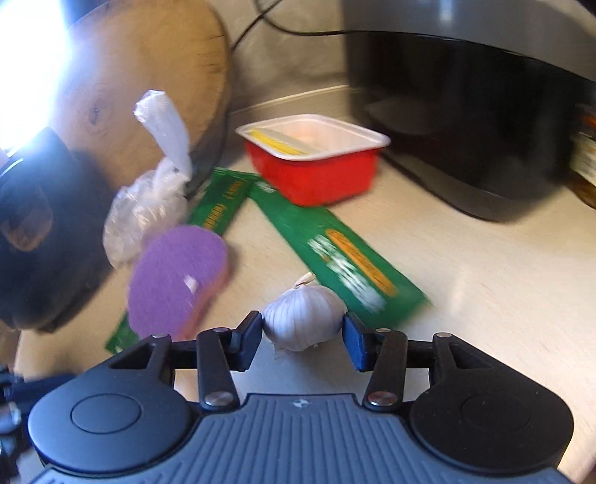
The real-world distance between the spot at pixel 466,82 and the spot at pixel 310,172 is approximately 16 centimetres.
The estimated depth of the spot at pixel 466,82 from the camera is 17 centimetres.
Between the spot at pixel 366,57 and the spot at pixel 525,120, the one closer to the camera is the spot at pixel 525,120.
